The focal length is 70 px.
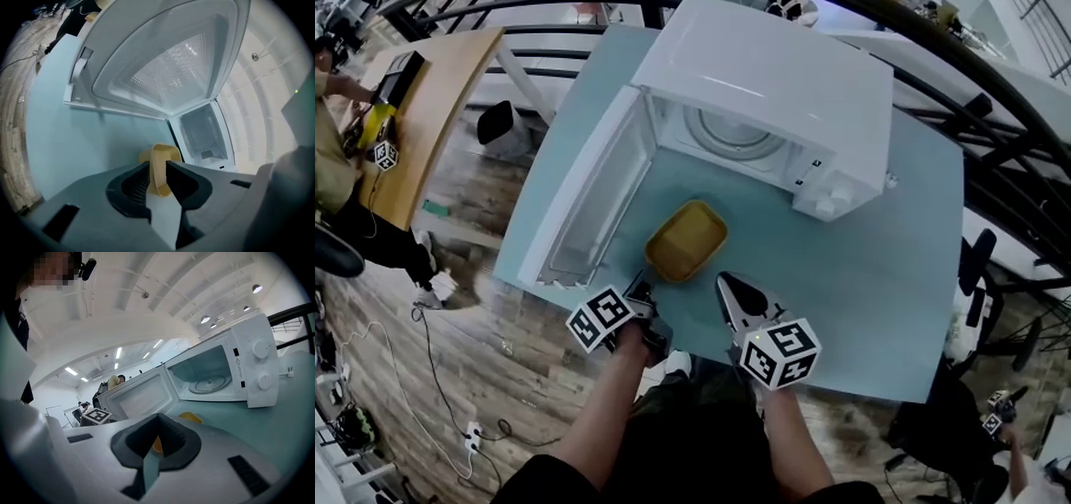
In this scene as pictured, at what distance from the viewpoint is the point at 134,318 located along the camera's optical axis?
236.7 centimetres

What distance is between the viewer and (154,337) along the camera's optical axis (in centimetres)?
276.0

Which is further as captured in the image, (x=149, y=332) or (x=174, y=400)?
(x=149, y=332)

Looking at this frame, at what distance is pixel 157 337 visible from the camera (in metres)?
2.87

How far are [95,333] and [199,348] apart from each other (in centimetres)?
267.1

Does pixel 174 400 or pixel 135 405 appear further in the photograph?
pixel 174 400

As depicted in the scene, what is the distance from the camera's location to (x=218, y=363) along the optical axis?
391 millimetres

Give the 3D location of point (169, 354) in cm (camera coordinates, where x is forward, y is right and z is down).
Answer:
(539.3, 82.4, -173.6)

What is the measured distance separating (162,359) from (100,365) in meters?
4.39

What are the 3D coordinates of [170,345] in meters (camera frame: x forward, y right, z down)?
(5.355, 0.873, -2.435)

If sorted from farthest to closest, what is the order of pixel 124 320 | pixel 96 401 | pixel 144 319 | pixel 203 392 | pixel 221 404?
pixel 144 319, pixel 124 320, pixel 96 401, pixel 203 392, pixel 221 404

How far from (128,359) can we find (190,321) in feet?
17.43

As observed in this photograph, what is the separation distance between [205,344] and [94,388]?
659.1 cm

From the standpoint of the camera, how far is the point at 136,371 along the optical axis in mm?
5676

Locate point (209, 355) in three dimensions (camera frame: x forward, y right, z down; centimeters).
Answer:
(41.9, 33.2, -14.5)

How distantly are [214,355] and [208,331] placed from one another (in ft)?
21.29

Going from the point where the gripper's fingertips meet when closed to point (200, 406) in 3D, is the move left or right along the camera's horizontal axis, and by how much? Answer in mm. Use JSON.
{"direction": "right", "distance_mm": 202}

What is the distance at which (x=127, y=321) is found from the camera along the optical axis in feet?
7.19

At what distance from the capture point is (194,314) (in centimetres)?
378.9

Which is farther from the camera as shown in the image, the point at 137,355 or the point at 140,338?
the point at 137,355

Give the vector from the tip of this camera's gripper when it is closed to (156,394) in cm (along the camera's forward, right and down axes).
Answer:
(27.8, -0.2, 3.8)

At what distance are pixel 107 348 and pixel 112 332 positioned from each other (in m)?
0.57

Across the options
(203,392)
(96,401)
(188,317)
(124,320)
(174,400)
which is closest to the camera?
(203,392)

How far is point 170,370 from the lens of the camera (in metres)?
0.42

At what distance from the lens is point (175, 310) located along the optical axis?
3322 millimetres

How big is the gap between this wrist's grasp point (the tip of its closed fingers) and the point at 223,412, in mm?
265

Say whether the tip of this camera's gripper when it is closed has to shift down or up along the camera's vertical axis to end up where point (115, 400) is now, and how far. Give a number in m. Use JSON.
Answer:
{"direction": "down", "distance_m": 0.045}
